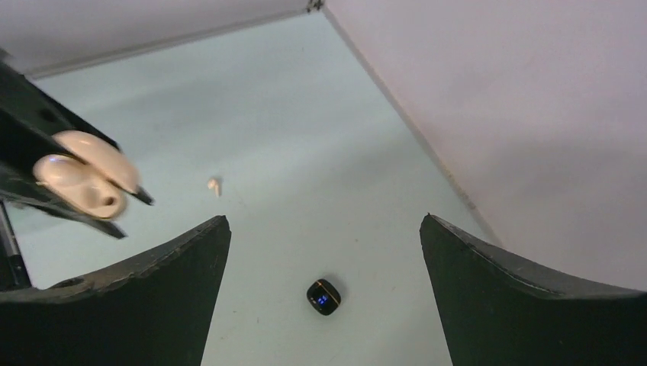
estimated width of the cream-white earbud at pixel (68, 177) (centimeters): 2.5
the cream-white earbud at pixel (68, 177) distance from lens (centimeters): 19.4
